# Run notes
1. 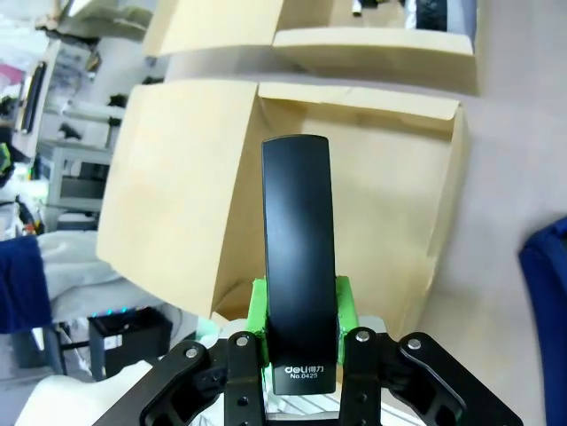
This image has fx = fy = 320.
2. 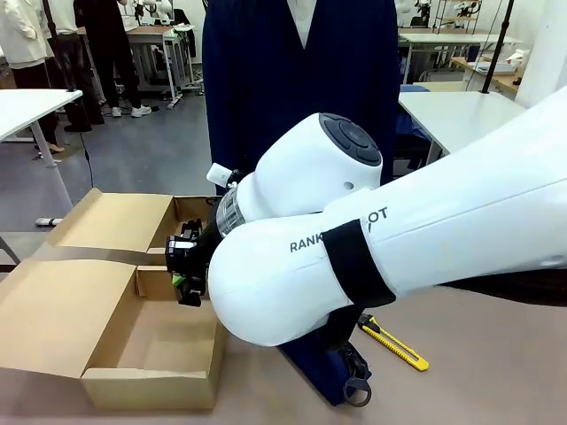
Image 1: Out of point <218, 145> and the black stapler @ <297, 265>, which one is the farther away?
Point <218, 145> is the more distant one.
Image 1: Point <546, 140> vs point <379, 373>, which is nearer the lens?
Point <379, 373> sits closer.
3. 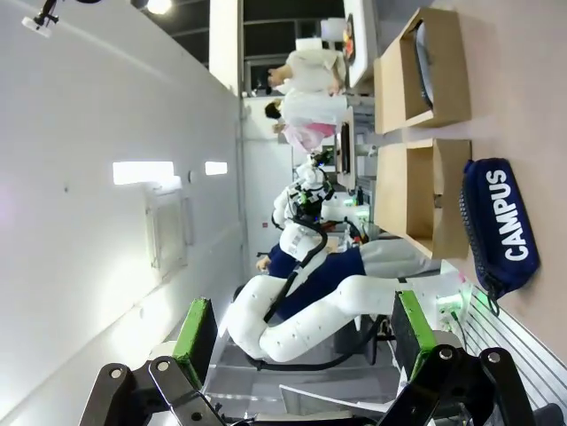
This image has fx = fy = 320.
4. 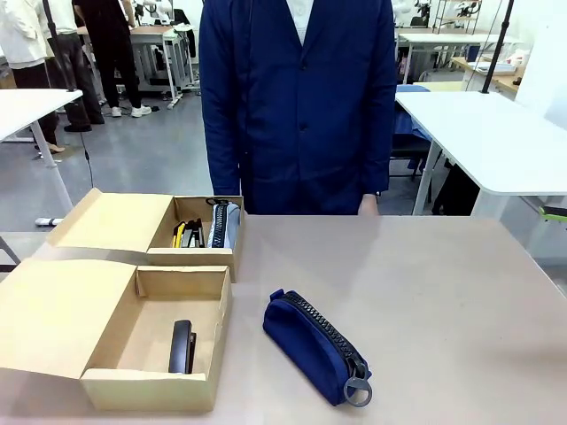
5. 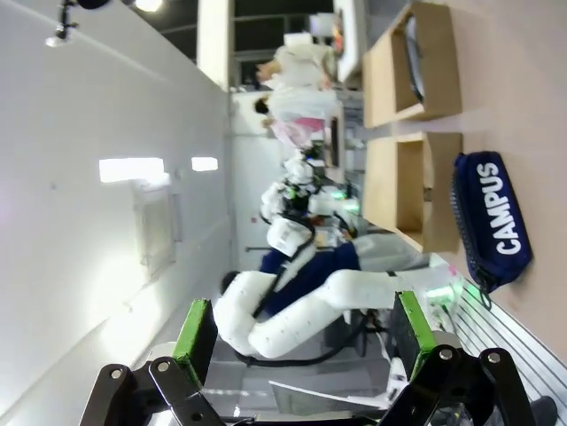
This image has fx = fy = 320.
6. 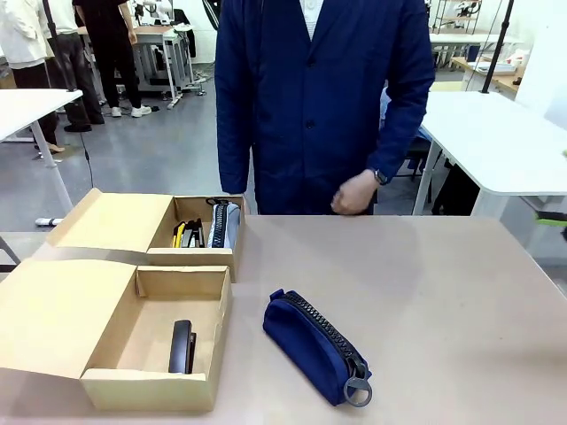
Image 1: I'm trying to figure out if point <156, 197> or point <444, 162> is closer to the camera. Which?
Point <444, 162> is closest.
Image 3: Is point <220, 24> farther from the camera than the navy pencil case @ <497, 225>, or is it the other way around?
Point <220, 24>, it's more distant.
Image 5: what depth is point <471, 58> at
That's 0.475 m.
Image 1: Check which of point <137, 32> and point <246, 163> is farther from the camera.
Point <137, 32>, it's more distant.
